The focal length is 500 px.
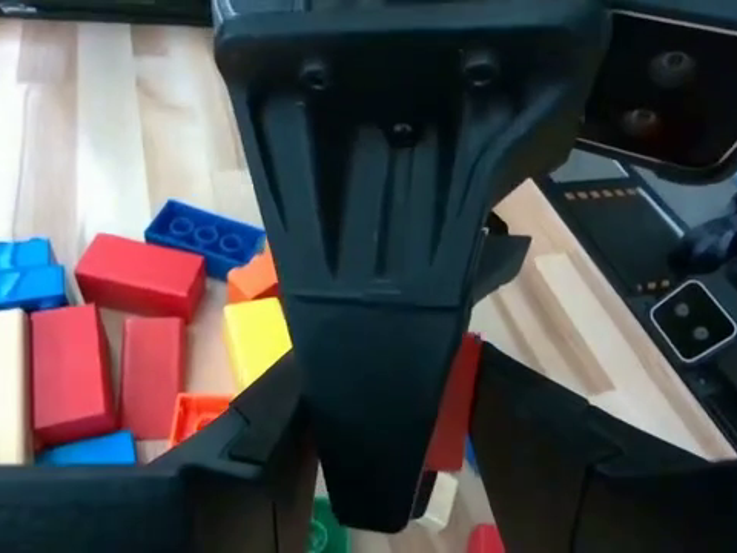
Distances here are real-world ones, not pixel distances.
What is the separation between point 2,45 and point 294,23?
0.468 metres

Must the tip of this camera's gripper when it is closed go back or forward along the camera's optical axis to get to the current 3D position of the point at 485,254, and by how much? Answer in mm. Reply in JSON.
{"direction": "forward", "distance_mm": 25}

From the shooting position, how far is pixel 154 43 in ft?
1.478

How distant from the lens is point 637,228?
5.980 ft

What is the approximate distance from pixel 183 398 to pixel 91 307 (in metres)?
0.066

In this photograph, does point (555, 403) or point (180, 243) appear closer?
point (555, 403)

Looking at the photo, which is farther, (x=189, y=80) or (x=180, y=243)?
(x=189, y=80)

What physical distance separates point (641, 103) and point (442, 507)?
0.189m

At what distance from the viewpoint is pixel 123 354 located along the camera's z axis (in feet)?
0.786

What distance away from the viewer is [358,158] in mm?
83

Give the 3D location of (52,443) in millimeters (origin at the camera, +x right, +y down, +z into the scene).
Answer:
(-137, 72, 207)

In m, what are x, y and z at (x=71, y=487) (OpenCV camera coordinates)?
(-0.021, 0.015, 0.034)

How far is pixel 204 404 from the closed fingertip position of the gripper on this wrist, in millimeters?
152

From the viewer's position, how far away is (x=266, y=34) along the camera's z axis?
0.071m

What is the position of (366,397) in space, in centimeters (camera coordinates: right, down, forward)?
(0.0, 1.8, 7.6)

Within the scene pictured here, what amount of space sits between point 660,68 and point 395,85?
0.078m

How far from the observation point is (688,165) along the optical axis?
0.454 feet

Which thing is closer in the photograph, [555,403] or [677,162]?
[555,403]

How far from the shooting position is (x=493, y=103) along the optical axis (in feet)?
0.248

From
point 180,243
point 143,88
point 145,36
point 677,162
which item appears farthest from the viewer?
point 145,36

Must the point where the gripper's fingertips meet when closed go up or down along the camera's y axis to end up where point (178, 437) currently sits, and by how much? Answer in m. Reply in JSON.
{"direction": "down", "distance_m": 0.053}

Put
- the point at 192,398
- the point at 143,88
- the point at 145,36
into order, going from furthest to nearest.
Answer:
the point at 145,36, the point at 143,88, the point at 192,398

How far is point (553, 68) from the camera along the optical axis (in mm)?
72

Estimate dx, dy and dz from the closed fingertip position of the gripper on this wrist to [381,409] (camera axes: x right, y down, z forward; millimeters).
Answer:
(-3, 0, -34)

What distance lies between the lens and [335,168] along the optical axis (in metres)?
0.081

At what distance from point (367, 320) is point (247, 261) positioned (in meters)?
0.227

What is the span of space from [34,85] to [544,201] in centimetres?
42.6
